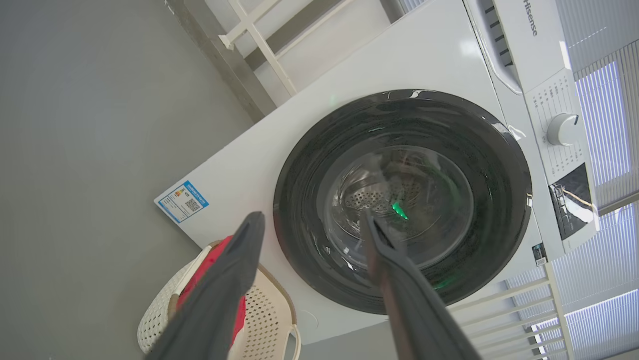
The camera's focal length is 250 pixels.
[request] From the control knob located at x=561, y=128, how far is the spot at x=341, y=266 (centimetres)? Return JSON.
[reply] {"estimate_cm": 45.8}
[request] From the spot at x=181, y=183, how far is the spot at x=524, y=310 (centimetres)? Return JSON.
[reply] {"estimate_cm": 168.3}
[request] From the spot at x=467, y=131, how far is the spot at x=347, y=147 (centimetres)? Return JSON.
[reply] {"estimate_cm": 18.4}
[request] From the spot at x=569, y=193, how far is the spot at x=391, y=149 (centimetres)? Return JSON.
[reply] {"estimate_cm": 34.6}
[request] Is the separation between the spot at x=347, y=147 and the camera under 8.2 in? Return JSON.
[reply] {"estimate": false}
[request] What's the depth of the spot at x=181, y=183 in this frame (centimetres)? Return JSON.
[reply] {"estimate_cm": 49.8}
